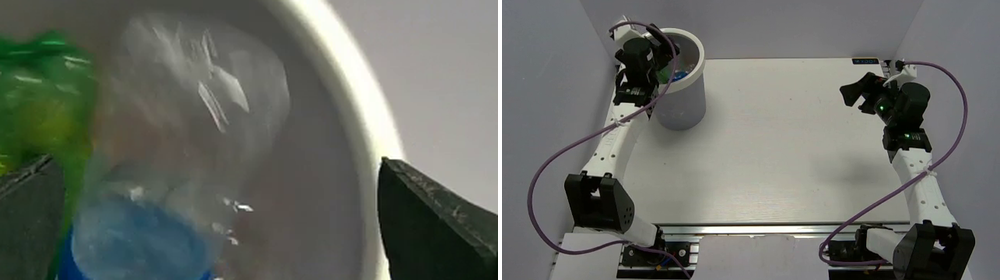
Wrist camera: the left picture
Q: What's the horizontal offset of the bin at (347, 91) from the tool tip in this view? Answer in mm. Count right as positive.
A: +57
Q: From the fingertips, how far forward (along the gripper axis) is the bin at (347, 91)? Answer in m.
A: 0.10
